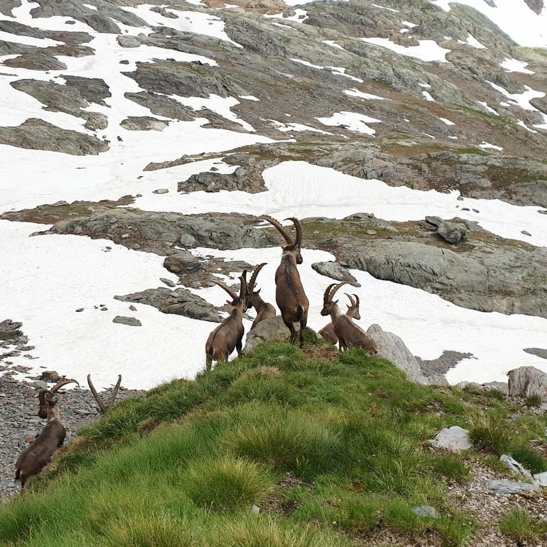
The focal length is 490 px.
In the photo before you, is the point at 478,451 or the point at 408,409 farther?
the point at 408,409

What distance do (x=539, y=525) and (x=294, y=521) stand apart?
2906mm

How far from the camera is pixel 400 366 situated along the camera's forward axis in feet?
54.2

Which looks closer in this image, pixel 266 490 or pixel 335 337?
pixel 266 490

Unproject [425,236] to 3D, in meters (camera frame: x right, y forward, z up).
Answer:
(13.85, 44.72, 3.36)

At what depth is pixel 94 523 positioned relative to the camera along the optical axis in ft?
16.2

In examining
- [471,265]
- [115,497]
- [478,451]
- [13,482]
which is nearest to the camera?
[115,497]

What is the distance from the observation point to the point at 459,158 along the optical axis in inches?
2479

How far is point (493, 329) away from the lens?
30504 millimetres

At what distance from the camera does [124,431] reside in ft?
33.0

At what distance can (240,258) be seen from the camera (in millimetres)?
36052

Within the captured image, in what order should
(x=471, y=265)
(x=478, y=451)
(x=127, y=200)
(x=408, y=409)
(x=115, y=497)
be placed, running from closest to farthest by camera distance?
(x=115, y=497) < (x=478, y=451) < (x=408, y=409) < (x=471, y=265) < (x=127, y=200)

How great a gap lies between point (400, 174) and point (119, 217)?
111ft

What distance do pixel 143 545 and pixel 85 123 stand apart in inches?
3060

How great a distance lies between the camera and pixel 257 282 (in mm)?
32736

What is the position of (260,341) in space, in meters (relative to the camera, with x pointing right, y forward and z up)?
(-0.44, 16.19, -2.26)

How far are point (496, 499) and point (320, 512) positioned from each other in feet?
8.63

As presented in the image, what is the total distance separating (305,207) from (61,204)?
78.1 ft

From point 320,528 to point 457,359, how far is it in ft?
70.6

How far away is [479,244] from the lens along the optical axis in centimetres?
4345

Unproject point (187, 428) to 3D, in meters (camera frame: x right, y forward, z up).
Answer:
(-1.41, 8.01, -2.55)

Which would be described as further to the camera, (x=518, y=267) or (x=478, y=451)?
(x=518, y=267)

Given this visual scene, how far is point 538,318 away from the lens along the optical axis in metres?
34.4
